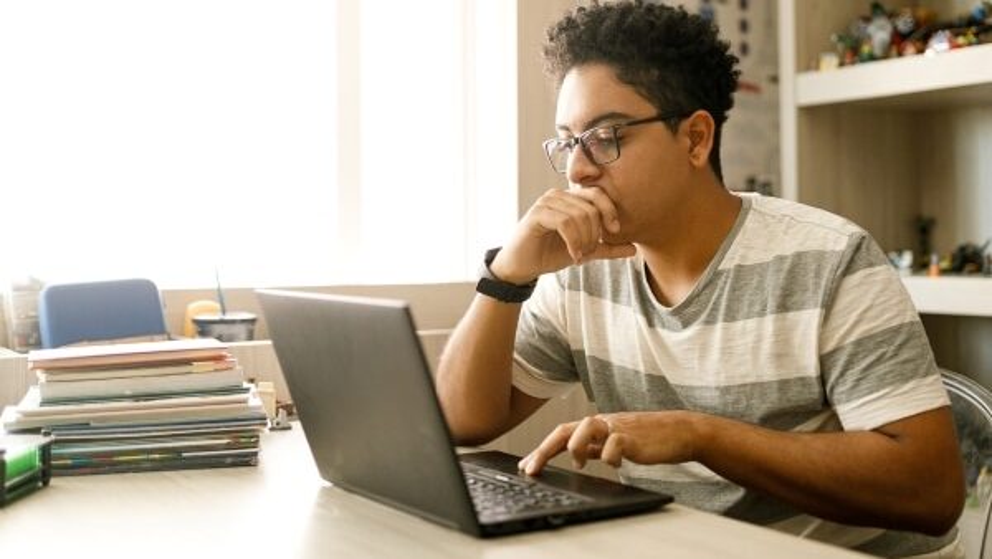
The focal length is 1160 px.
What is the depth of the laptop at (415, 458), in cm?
107.7
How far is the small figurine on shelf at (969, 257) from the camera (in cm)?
251.6
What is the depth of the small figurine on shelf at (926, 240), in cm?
288.3
